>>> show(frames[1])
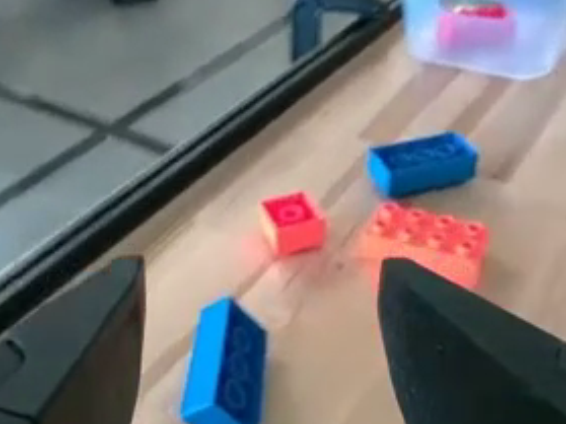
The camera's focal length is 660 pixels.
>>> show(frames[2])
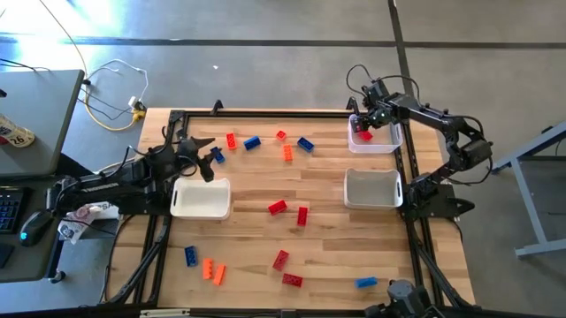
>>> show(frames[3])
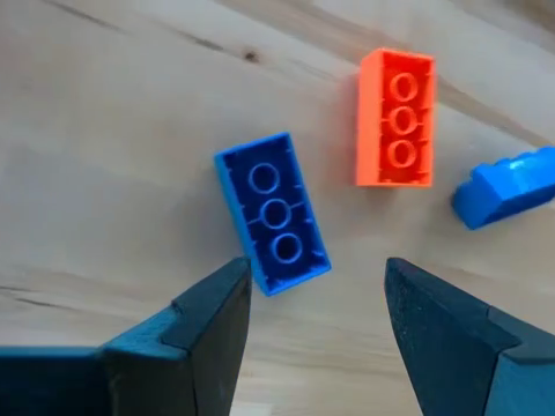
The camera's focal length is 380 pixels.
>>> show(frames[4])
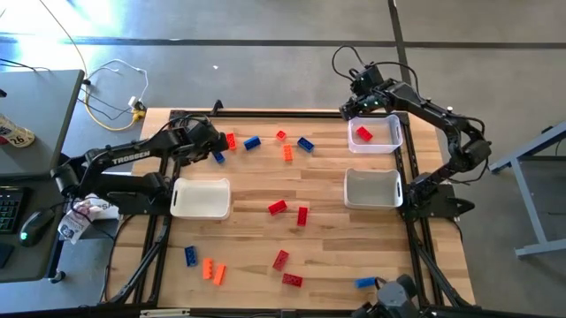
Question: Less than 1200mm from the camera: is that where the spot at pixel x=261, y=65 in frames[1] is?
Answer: No.

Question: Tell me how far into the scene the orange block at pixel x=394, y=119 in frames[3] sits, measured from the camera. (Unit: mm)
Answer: About 177mm.

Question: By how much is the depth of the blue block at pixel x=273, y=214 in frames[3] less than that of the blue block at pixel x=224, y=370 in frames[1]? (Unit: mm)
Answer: 132mm.

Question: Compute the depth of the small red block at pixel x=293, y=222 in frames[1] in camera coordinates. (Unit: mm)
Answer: About 394mm.

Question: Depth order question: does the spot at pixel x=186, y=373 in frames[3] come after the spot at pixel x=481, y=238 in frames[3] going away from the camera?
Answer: No.

